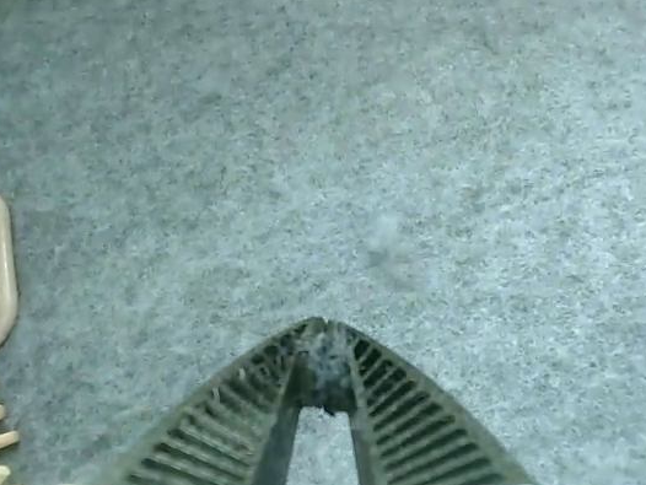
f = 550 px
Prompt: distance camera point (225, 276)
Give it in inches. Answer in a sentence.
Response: The depth of point (225, 276) is 8.1 inches.

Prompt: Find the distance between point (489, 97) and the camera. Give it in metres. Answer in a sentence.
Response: Point (489, 97) has a depth from the camera of 0.220 metres.

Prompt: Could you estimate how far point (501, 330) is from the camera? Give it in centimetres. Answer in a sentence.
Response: The estimated depth of point (501, 330) from the camera is 18.3 centimetres.

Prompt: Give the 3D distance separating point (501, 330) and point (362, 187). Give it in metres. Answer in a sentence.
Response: As the crow flies, point (501, 330) to point (362, 187) is 0.074 metres.

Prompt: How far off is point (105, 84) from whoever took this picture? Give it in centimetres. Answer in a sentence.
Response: Point (105, 84) lies at roughly 24.8 centimetres from the camera.

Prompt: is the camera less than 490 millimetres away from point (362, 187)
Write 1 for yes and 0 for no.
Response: 1

